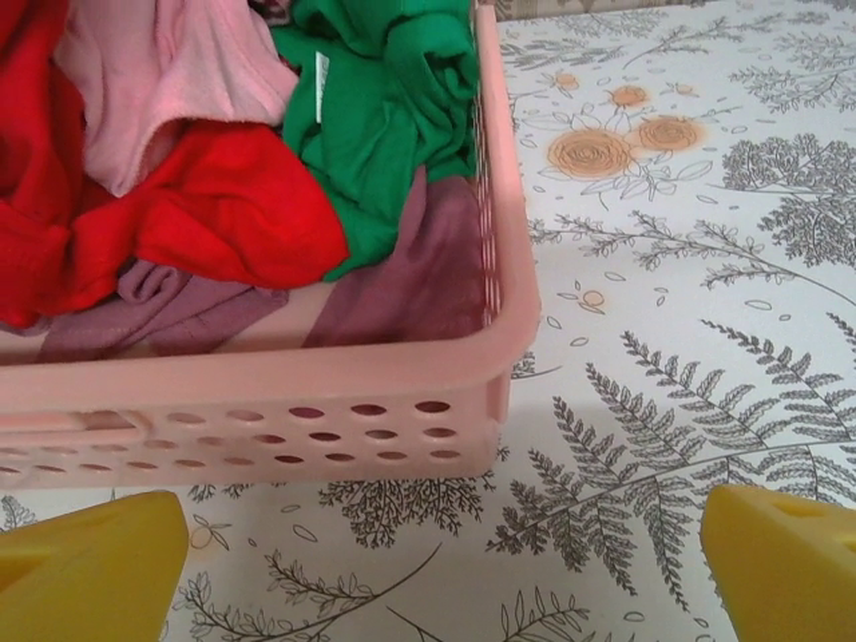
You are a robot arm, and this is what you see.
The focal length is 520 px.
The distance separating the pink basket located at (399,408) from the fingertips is 3.0 cm.
